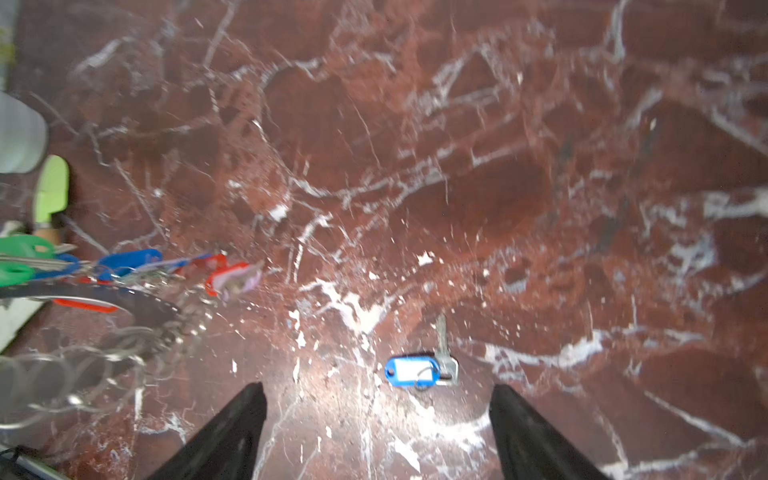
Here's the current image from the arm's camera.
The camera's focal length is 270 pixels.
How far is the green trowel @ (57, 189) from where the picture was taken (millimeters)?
approx. 371 millimeters
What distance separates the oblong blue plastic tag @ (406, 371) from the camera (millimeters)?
approx. 235 millimeters
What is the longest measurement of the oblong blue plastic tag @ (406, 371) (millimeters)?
approx. 49 millimeters
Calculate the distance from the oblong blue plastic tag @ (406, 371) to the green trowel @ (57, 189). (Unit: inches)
approx. 20.2 inches
